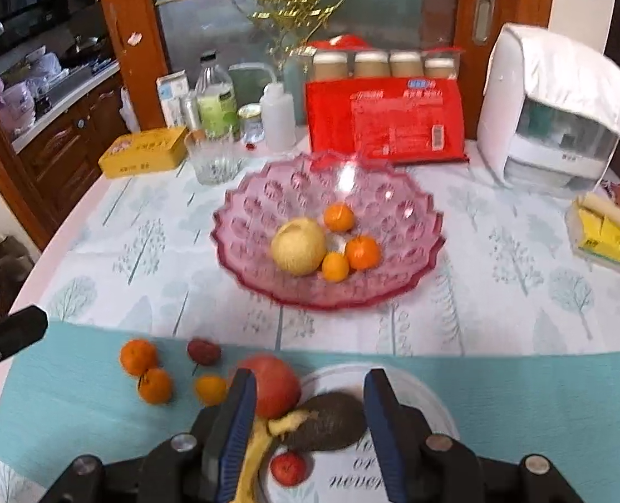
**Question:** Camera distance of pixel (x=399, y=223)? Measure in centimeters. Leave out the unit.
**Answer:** 44.1

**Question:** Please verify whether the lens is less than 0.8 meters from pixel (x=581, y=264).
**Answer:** yes

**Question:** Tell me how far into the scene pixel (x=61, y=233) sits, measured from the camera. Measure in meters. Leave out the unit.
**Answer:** 0.526

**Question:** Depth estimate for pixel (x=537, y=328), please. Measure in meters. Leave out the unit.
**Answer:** 0.356

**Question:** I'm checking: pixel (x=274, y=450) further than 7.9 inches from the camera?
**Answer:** yes

